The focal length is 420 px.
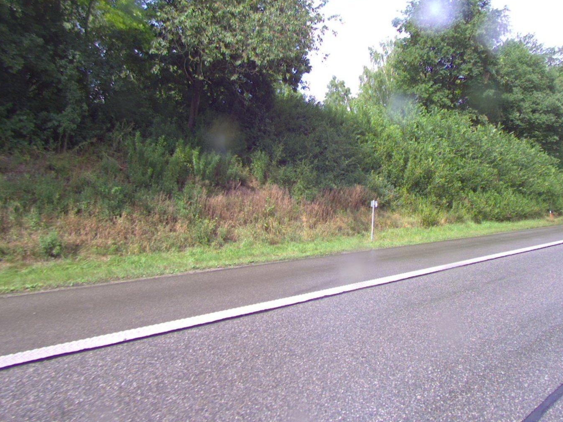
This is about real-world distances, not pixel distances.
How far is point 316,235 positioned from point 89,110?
9053 mm

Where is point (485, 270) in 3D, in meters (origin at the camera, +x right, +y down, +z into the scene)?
(4.06, 1.13, 8.51)

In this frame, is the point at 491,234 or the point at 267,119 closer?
the point at 491,234

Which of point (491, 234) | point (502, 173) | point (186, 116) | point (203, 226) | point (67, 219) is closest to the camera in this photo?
point (67, 219)

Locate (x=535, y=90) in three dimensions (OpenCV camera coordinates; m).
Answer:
(23.30, -10.72, 38.74)

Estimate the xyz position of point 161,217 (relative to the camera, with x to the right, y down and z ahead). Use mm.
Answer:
(-3457, 172, 11929)

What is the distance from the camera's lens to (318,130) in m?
20.0

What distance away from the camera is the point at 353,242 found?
13099 millimetres

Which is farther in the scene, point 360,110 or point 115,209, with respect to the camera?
point 360,110

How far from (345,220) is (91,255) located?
391 inches

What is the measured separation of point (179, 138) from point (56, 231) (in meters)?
5.68

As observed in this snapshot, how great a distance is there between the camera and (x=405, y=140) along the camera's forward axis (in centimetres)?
2155

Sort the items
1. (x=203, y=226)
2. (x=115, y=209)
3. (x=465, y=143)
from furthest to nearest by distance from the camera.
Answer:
(x=465, y=143) → (x=203, y=226) → (x=115, y=209)

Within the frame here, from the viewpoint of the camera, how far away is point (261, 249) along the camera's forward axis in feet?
36.0

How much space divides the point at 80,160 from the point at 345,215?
1004 cm

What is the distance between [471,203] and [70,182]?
20.7 m

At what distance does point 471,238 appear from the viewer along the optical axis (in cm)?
1503

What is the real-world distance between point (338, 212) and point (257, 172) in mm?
3639

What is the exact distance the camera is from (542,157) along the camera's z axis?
32172 mm

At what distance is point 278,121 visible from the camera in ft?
67.2

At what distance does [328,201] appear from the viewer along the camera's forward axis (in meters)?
16.8

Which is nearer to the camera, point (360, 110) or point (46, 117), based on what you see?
point (46, 117)

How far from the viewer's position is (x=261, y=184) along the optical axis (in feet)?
54.8
